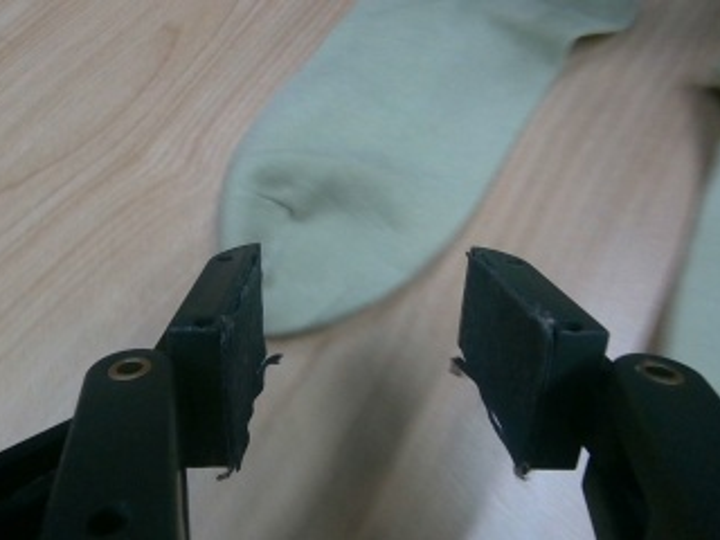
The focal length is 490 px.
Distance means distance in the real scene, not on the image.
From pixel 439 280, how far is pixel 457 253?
1.1cm

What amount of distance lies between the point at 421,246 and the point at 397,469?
0.203ft

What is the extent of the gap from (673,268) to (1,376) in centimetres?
18.9

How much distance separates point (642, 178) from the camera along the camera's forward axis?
0.160 m

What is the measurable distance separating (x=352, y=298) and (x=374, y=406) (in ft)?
0.098

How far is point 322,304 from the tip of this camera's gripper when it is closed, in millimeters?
24

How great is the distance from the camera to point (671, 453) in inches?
2.28

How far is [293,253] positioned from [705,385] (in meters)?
0.095

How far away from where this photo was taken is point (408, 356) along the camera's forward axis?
0.131 m

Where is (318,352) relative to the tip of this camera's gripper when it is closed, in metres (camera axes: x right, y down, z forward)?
(-0.011, 0.014, 0.016)

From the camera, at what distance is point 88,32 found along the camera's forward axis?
0.178 metres

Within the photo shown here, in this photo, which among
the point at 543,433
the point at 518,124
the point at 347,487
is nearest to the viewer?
the point at 543,433

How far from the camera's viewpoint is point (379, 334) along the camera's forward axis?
0.133 m

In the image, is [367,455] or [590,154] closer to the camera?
[367,455]

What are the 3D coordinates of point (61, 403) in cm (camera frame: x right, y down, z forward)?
(-7.7, 3.5, 12.0)

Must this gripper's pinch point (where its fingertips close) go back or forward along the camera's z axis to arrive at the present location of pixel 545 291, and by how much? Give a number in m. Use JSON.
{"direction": "back", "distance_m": 0.028}

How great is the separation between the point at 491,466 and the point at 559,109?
119 mm

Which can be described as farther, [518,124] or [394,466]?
[518,124]

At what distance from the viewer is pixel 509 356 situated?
8.6 centimetres

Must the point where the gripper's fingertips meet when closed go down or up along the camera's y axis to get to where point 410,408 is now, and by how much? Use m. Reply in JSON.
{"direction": "down", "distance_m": 0.028}

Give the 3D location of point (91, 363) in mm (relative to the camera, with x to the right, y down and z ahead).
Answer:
(-72, 25, 125)

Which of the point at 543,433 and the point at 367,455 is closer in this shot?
the point at 543,433

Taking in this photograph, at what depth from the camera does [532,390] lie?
7.8cm

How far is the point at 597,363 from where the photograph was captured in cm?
7.5

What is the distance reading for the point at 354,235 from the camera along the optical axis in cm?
14.3

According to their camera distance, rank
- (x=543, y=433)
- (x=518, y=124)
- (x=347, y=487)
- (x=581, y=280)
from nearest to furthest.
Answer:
(x=543, y=433)
(x=347, y=487)
(x=581, y=280)
(x=518, y=124)

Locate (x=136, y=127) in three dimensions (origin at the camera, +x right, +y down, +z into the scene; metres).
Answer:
(-0.076, -0.048, 0.159)
